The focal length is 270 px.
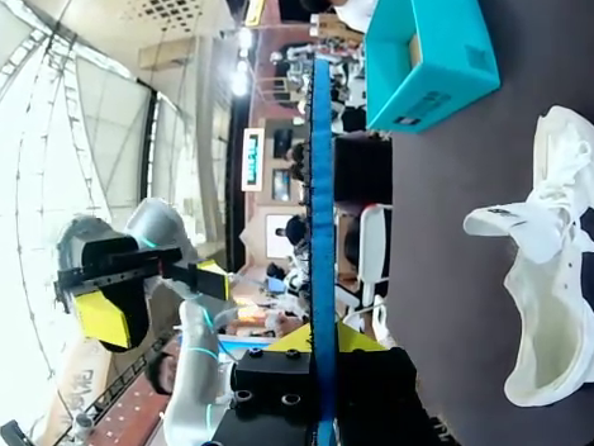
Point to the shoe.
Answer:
(562, 267)

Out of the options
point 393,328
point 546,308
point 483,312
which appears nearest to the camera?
point 546,308

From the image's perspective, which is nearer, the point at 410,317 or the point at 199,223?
the point at 410,317

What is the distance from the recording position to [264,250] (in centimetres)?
722.2

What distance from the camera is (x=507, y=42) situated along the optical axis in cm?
23.2

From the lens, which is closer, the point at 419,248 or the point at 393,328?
the point at 419,248

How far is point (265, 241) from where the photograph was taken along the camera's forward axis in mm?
7157

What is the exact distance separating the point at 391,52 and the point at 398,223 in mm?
537

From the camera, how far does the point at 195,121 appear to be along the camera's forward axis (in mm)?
5701

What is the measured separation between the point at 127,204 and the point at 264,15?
502.8 centimetres

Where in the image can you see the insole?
(322,194)

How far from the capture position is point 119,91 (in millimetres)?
4154

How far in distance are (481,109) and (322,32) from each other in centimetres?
522.9

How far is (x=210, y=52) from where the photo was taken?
5118 millimetres

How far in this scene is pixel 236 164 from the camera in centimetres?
697.0

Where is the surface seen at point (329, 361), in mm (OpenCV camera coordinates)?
(9, 41, 72)

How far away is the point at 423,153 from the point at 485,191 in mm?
282

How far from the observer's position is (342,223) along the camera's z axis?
2598mm

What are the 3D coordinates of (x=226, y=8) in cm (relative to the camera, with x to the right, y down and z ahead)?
(-177.0, -481.2, 443.2)
